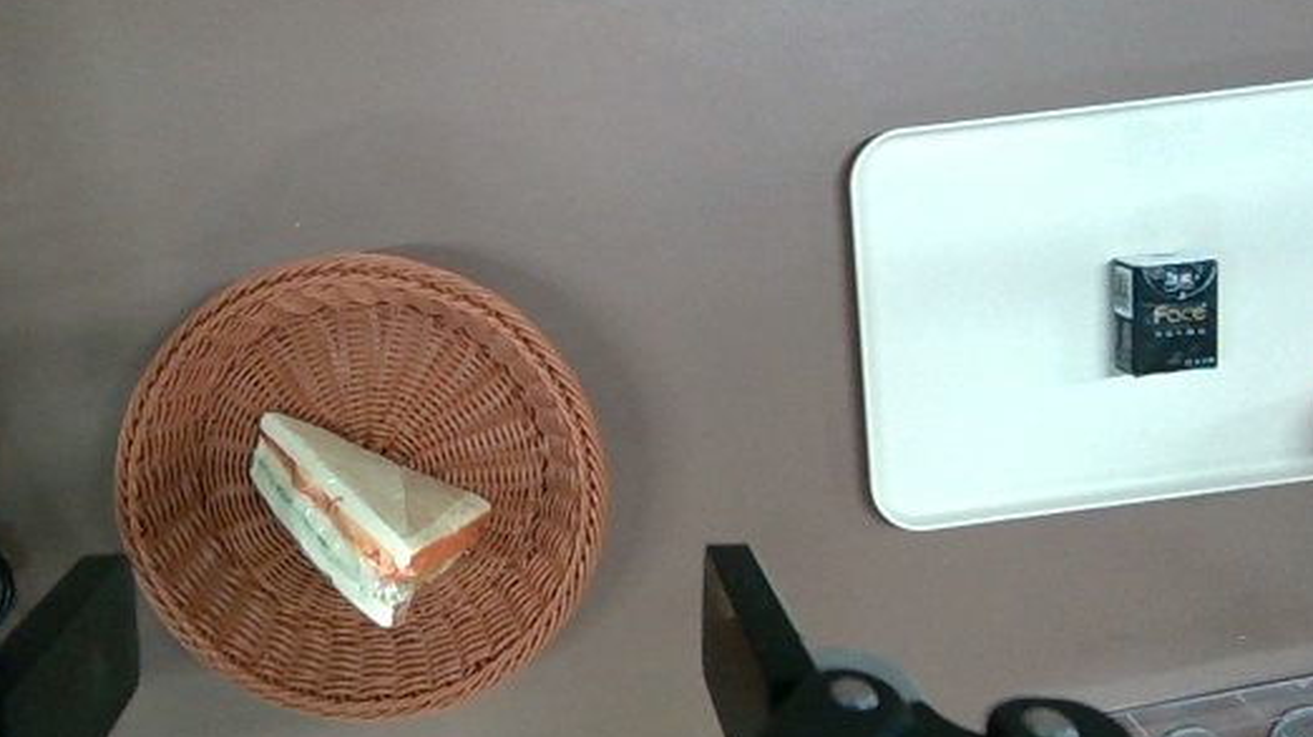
Query: What's the z-distance of the round reddish-brown basket at (212, 378) from the camera (mm)?
Result: 602 millimeters.
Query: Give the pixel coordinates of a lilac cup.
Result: Lilac cup not found.
Query: Report the depth value at the small black box at (1163, 315). I need it in mm.
Result: 602 millimeters.
Query: Give the pixel coordinates of the sandwich.
Result: (368, 516)
Query: Check whether the camera can see a cream tray. True or false?
Result: True.
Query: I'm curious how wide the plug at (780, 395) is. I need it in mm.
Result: Plug not found.
